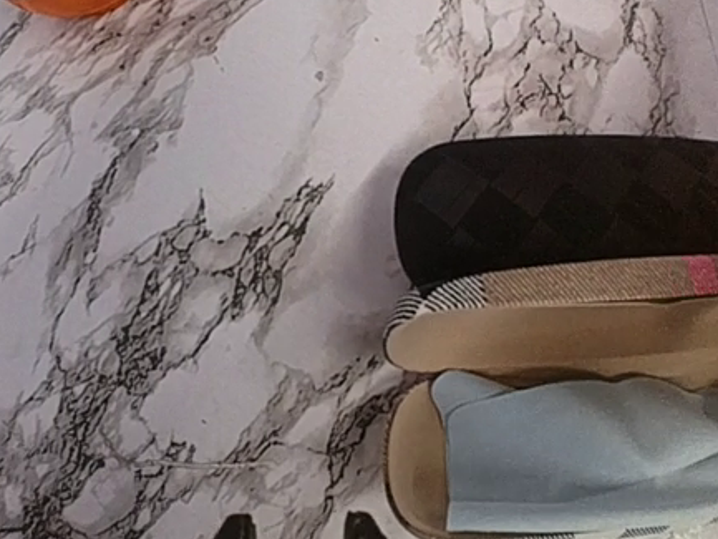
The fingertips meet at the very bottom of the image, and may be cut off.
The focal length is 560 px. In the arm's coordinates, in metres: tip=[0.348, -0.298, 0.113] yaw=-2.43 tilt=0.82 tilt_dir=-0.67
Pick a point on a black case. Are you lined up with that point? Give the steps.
Black case: at (591, 209)
Going straight down, the gripper lands at: (357, 494)
Gap right in the image ≈ 0.086 m
Gap up in the image ≈ 0.086 m
Image right, in the arm's axes = (cos(yaw), sin(yaw)) = (cos(-2.43), sin(-2.43)) = (-0.757, -0.653)
Image up, in the arm's axes = (-sin(yaw), cos(yaw)) = (0.653, -0.757)
Move = gap right × image right + gap up × image up = 0.086 × (-0.757, -0.653) + 0.086 × (0.653, -0.757) = (-0.009, -0.121) m
New position = tip + move = (0.348, -0.298) + (-0.009, -0.121) = (0.339, -0.419) m
Length of the move = √((-0.009)² + (-0.121)²) = 0.121 m
Lined up (within 0.02 m)? 0.121 ≥ 0.02, so no
